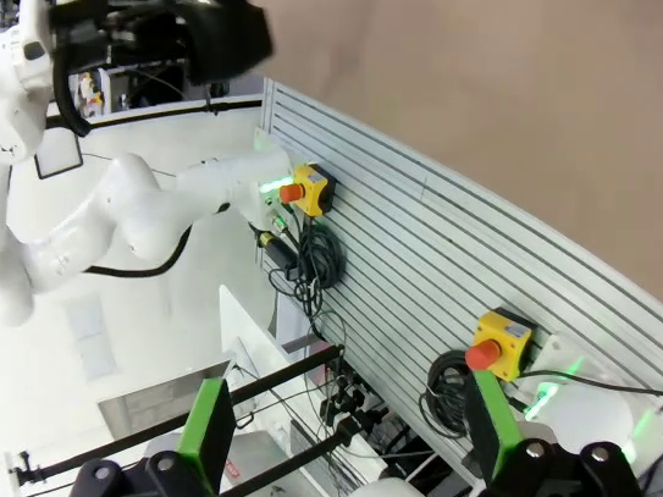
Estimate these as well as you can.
Looking through the camera, the spot at pixel x=25, y=373 is about 174.0 centimetres away.
Looking through the camera, the spot at pixel x=543, y=4 is about 33.1 centimetres away.
Looking through the camera, the spot at pixel x=209, y=337 is about 239.3 centimetres away.
Looking through the camera, the spot at pixel x=380, y=458 is about 85.5 centimetres away.
